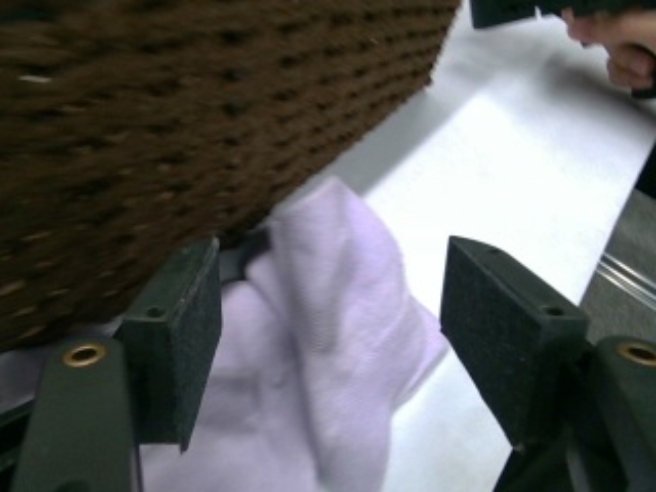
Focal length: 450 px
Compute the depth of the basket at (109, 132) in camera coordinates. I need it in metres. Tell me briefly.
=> The depth of the basket at (109, 132) is 0.103 m.
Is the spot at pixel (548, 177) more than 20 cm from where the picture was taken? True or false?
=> true
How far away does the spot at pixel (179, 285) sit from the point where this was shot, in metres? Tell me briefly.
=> The spot at pixel (179, 285) is at a depth of 0.080 m.
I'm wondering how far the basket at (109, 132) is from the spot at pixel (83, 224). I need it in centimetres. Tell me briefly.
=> The spot at pixel (83, 224) and the basket at (109, 132) sit about 2.7 cm from each other.
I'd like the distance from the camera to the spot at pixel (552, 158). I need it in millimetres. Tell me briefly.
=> The distance between the lens and the spot at pixel (552, 158) is 287 mm.
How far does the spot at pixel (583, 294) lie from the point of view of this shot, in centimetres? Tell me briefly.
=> The depth of the spot at pixel (583, 294) is 22.6 cm.
